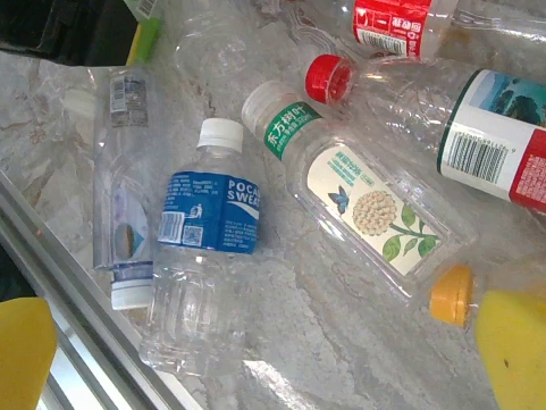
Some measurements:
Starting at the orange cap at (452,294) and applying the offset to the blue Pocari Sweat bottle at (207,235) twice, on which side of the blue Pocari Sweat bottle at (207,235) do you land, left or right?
left
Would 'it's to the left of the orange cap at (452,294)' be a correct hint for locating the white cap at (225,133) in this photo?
yes
